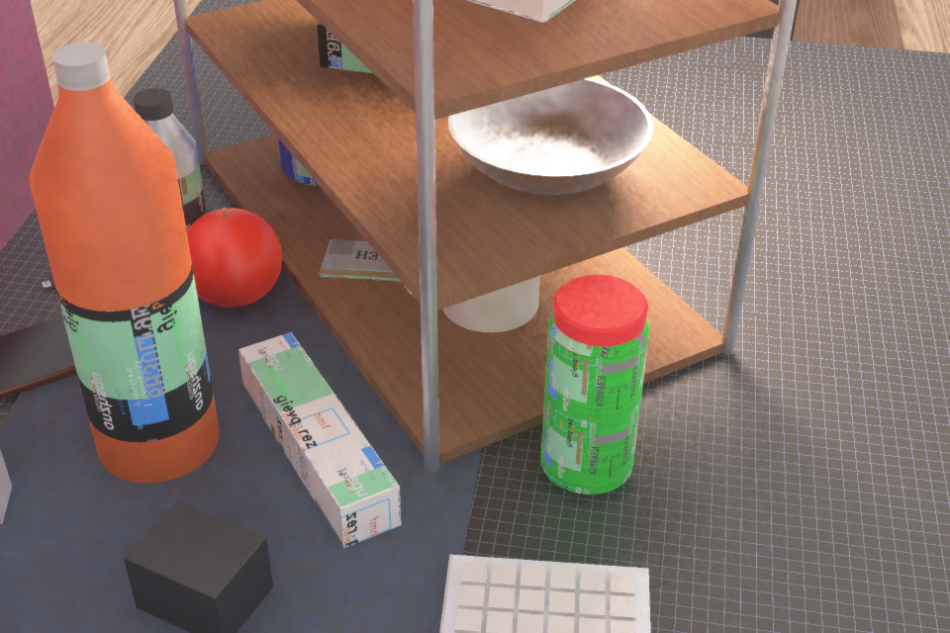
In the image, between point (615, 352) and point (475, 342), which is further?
point (475, 342)

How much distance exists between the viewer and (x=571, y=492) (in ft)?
2.909

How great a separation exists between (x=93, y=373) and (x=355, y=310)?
0.255 m

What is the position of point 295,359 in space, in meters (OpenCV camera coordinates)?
(-0.134, 0.032, 0.933)

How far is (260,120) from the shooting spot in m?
1.291

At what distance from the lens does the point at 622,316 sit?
80.0cm

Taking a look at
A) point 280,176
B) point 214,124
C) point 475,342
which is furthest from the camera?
point 214,124

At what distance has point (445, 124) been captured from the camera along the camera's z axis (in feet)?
3.233

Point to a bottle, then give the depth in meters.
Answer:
[124,276], 0.777 meters

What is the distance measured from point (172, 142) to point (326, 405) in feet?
0.902

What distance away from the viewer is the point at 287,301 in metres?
1.053

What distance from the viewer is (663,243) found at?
3.690 ft

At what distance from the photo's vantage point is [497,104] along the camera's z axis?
95.9cm

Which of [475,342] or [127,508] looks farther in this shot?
[475,342]

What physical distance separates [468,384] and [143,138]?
32.1 cm

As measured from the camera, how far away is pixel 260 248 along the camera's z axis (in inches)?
39.65

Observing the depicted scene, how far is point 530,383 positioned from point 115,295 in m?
0.326

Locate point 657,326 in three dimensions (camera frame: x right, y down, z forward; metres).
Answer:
(0.148, 0.008, 1.014)
